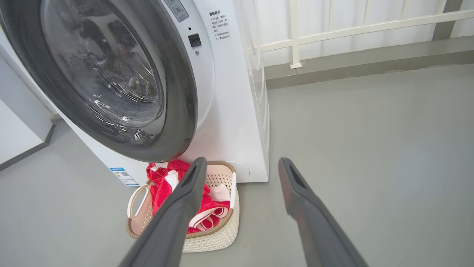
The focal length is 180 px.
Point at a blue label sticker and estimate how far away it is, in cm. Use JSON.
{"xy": [119, 171], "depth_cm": 68.3}
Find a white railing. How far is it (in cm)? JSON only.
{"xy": [328, 34], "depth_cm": 104.3}
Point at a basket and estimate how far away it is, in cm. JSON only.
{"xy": [213, 239], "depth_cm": 40.0}
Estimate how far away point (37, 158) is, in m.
1.199
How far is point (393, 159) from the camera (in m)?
0.556
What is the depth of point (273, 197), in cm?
56.0
